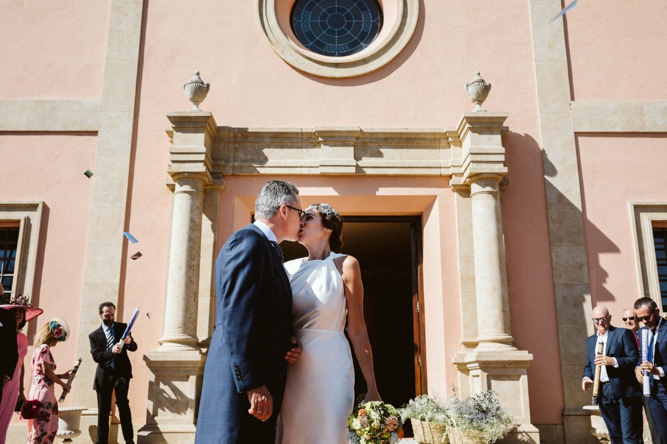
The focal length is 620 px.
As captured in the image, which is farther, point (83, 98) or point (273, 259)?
point (83, 98)

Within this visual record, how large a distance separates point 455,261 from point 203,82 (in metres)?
4.51

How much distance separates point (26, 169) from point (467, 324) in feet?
22.9

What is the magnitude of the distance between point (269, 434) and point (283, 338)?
1.65 ft

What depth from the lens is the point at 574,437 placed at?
844 centimetres

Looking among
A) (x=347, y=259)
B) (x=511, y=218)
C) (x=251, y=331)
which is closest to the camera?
(x=251, y=331)

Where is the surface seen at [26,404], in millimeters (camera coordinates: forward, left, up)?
(6613, 3266, -1939)

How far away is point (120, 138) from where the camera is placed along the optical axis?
952 cm

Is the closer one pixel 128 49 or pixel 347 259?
pixel 347 259

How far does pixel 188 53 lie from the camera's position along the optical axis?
9.89 meters

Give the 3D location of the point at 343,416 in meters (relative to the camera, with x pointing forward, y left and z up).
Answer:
(3.67, -0.06, -1.15)

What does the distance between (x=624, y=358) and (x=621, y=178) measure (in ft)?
11.6

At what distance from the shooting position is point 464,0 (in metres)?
10.2

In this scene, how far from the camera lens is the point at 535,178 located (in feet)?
30.9

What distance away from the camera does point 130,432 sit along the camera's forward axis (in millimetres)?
7977

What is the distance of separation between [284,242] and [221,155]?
4.41 m

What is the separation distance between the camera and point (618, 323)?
8938 millimetres

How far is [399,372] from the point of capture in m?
15.9

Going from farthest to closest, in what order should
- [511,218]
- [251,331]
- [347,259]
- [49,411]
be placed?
[511,218] → [49,411] → [347,259] → [251,331]

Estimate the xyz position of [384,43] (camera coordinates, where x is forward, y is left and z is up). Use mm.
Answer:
(9875, -815, 2837)

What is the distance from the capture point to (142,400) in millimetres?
8555

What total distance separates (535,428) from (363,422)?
4200 mm

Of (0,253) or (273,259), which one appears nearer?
(273,259)
